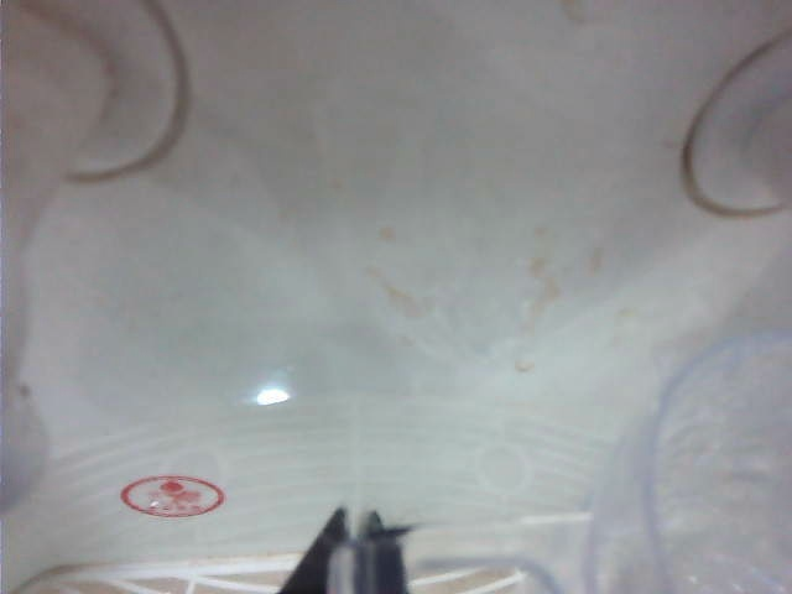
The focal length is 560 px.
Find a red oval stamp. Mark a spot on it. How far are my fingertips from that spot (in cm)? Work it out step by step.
Where the fingertips would meet: at (351, 524), depth ~ 9.5 cm
Red oval stamp: at (171, 496), depth ~ 15.5 cm
Forward = object depth - fingertip depth = 15.5 - 9.5 = 6.0 cm
Right of the fingertips ~ -5.5 cm
Down from the fingertips ~ 1.6 cm
Straight-line distance = sqrt(forward**2 + right**2 + down**2) = sqrt(6.0**2 + (-5.5)**2 + 1.6**2) = 8.3 cm
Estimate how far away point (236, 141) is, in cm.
7.7
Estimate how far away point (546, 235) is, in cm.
9.5
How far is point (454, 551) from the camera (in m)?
0.20
